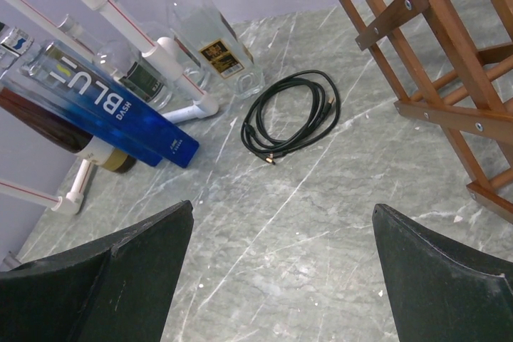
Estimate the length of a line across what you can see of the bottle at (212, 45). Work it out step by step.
Physical size ≈ 7.2 cm
Endpoints: (197, 57), (232, 31)
Size in the image = √((232 − 197)² + (57 − 31)²) = 44 px
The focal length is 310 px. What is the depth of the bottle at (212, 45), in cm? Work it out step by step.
Distance = focal length × physical size / size in the image = 310 × 7.2 / 44 = 50.7 cm
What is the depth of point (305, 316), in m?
0.378
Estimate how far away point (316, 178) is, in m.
0.459
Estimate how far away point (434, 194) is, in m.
0.373
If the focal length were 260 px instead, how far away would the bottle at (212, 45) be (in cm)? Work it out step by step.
Distance = focal length × physical size / size in the image = 260 × 7.2 / 44 = 42.5 cm
